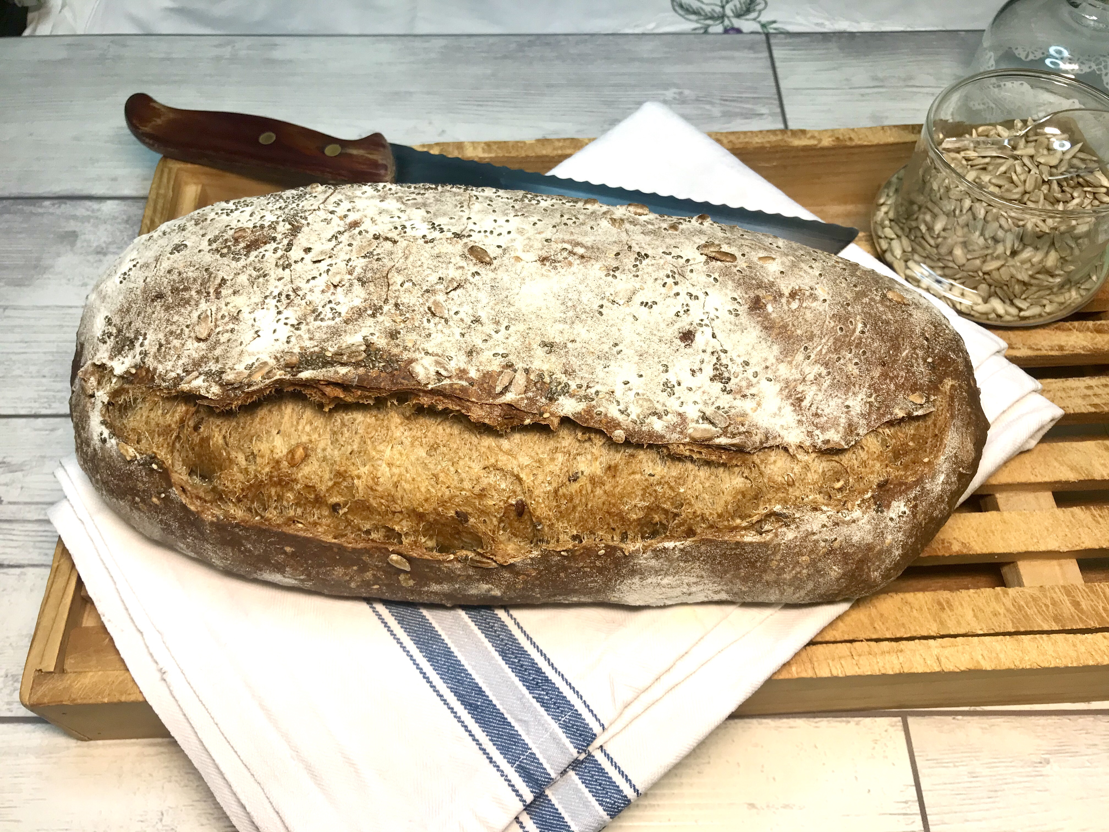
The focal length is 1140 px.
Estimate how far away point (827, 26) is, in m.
0.639
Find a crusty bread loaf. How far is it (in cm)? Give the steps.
Location: (517, 398)
Opposite edges: (78, 372), (983, 438)
Apparent span = √((983 − 78)² + (438 − 372)²) = 907 px
True span ≈ 31.2 cm
Depth = focal length × true span / apparent span = 1140 × 31.2 / 907 = 39.2 cm
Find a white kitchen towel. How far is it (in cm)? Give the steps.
Location: (733, 182)
Opposite edges: (618, 124), (1048, 426)
Apparent span = √((1048 − 618)² + (426 − 124)²) = 525 px
True span ≈ 23.6 cm
Depth = focal length × true span / apparent span = 1140 × 23.6 / 525 = 51.2 cm
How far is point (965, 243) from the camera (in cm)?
46.7
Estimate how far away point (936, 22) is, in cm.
63.8
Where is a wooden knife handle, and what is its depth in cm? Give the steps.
Location: (256, 145)
Opposite edges: (128, 121), (394, 170)
Apparent span = √((394 − 128)² + (170 − 121)²) = 270 px
True span ≈ 11.6 cm
Depth = focal length × true span / apparent span = 1140 × 11.6 / 270 = 49.0 cm
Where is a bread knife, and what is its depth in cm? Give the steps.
Location: (406, 164)
Opposite edges: (129, 125), (855, 236)
Apparent span = √((855 − 129)² + (236 − 125)²) = 734 px
True span ≈ 31.3 cm
Depth = focal length × true span / apparent span = 1140 × 31.3 / 734 = 48.6 cm
